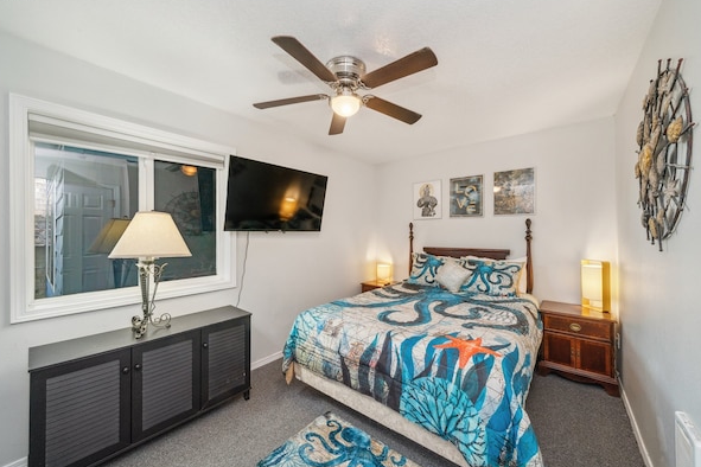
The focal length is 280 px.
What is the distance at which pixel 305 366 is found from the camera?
93.2 inches

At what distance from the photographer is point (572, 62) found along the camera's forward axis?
1843 millimetres

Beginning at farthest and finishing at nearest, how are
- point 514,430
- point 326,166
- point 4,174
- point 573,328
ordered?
point 326,166
point 573,328
point 4,174
point 514,430

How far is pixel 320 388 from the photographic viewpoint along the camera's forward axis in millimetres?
2277

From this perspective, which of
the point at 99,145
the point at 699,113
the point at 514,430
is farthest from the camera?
the point at 99,145

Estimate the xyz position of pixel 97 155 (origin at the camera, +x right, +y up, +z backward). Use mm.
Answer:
(-1892, 583, -2181)

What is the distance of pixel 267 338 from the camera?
3.11 metres

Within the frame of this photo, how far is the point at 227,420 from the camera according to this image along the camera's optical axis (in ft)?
7.05

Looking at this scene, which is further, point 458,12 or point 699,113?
point 458,12

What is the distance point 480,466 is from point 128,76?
3463 mm

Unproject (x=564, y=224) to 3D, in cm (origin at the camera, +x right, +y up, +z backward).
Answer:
(238, 10, -299)

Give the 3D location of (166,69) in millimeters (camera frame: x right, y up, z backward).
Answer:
(-1332, 1196, -2096)

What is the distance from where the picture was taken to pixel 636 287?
1893 mm

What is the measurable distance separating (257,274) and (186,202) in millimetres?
980

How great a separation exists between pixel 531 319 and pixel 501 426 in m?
1.29

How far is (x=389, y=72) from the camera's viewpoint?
1.56m

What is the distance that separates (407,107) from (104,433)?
318 cm

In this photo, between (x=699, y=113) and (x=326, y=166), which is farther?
(x=326, y=166)

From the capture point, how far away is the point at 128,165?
2.31 meters

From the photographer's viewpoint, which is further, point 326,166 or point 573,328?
point 326,166

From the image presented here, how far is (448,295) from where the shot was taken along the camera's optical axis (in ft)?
9.51

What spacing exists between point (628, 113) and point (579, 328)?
1865 mm

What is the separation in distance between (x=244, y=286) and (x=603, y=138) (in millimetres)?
3992
